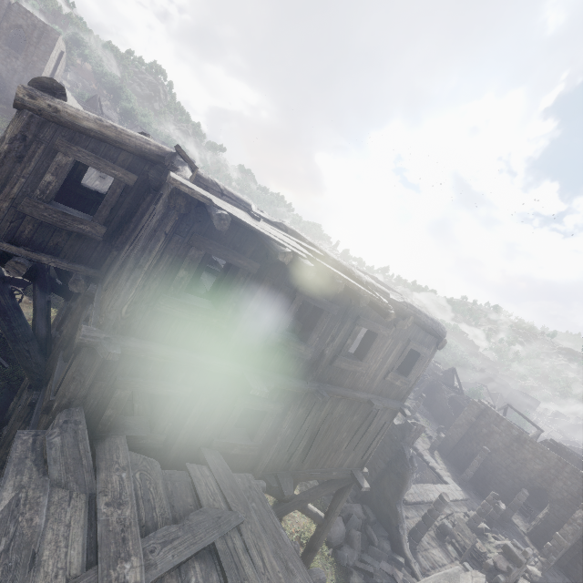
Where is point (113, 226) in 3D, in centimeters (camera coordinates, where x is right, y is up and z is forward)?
(-374, 137, 612)

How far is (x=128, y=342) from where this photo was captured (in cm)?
471

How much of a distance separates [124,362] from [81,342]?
76cm

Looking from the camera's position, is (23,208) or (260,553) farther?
(23,208)

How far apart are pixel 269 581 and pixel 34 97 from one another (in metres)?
8.25

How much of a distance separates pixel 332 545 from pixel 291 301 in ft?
40.0

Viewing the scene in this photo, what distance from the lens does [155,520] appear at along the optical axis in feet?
13.1

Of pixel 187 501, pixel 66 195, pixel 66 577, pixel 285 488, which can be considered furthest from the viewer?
pixel 66 195

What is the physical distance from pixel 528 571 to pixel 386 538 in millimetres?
12743

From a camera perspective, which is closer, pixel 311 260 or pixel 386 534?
pixel 311 260

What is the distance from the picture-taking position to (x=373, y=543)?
1303 centimetres

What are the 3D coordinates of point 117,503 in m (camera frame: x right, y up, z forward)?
(-2.32, -2.83, 3.89)

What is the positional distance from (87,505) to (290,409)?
437 cm

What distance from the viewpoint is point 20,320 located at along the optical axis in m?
5.92

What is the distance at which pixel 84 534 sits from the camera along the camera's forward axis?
342 centimetres

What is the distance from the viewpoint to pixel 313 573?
4527mm

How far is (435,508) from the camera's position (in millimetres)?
15156

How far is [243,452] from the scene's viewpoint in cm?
693

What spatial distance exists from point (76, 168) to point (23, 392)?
683 centimetres

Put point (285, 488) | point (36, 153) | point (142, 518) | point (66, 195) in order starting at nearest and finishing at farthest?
point (142, 518) < point (36, 153) < point (285, 488) < point (66, 195)

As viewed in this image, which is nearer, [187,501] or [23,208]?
[187,501]

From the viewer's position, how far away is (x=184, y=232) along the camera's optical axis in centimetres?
468

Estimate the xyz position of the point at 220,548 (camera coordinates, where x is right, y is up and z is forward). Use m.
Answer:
(-0.97, -3.55, 4.02)
